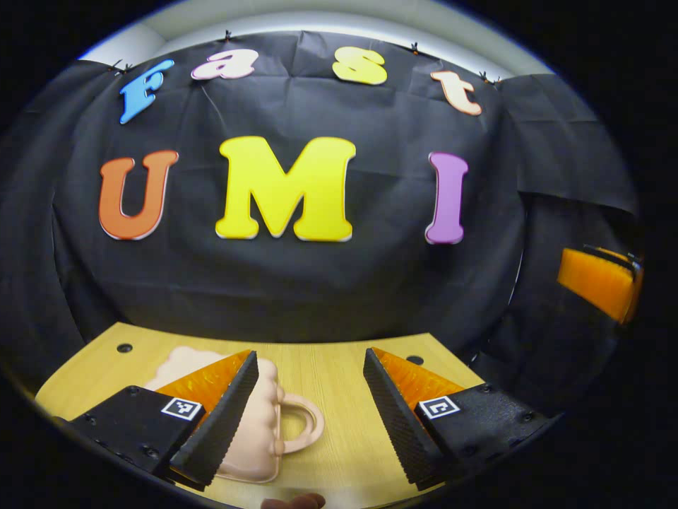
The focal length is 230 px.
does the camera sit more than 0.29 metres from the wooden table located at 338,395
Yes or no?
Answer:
Yes
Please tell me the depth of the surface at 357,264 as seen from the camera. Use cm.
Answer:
Approx. 55.9 centimetres
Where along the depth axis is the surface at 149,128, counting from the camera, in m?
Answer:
Approx. 0.385 metres
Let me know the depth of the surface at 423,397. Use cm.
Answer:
Approx. 7.4 centimetres
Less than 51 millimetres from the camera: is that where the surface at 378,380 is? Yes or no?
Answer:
No
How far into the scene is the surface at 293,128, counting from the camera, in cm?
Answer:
Approx. 47.0 centimetres
